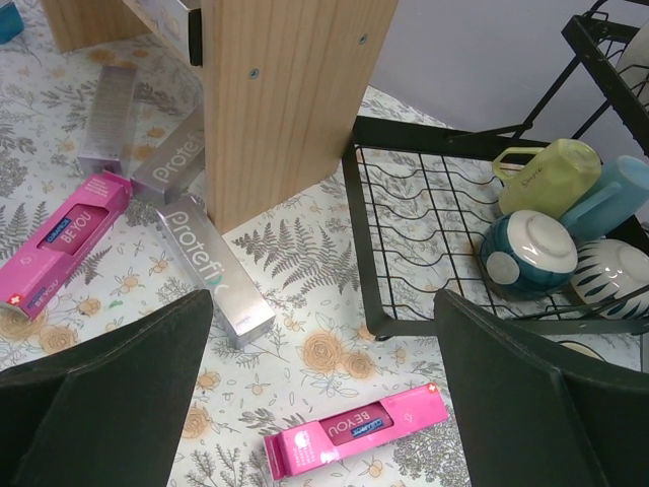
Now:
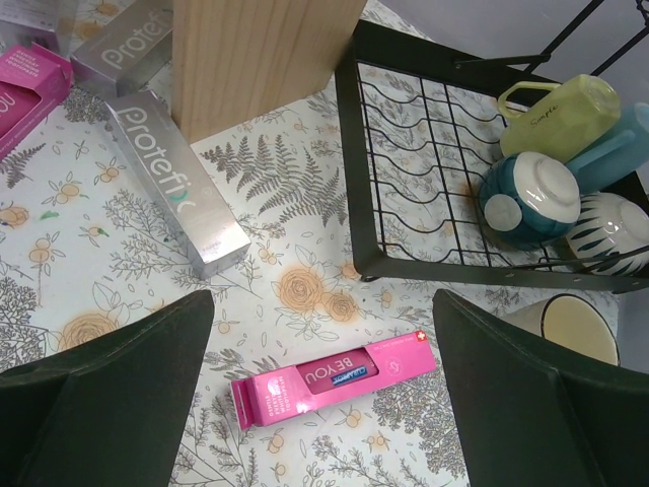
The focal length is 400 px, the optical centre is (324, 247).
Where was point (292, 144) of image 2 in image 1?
[309, 224]
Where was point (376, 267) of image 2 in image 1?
[387, 327]
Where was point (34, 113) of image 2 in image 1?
[104, 223]
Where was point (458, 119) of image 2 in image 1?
[459, 184]
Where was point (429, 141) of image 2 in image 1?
[431, 208]
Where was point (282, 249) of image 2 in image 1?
[304, 317]
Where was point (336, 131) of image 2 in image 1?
[346, 208]
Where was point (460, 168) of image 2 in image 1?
[462, 230]
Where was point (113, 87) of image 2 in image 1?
[161, 197]
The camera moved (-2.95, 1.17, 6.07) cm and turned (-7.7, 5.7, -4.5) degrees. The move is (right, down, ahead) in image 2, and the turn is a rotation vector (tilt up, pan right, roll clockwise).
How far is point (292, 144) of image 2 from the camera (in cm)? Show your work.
In image 1: (309, 224)
Lens distortion: small
Without the rotation = (309, 224) rotated by (7.7, -5.7, 4.5) degrees = (272, 166)
Disparity in y = 166 - 144 = 22 px
Pixels from centre = 166 - 247 = -81 px
Depth = (focal length × move down - pixels from centre × move ahead) / disparity = (400 × 1.17 - (-81) × 6.07) / 22 = (468 - (-491.67)) / 22 = 959.67 / 22 = 43.6 cm
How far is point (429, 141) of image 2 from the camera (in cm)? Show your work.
In image 1: (431, 208)
Lens distortion: small
Without the rotation = (431, 208) rotated by (7.7, -5.7, 4.5) degrees = (396, 161)
Disparity in x = 396 - 429 = -33 px
Pixels from centre = 396 - 324 = 72 px
Depth = (focal length × move right - pixels from centre × move ahead) / disparity = (400 × (-2.95) - 72 × 6.07) / (-33) = (-1180 - 437.04) / (-33) = -1617.04 / (-33) = 49.0 cm
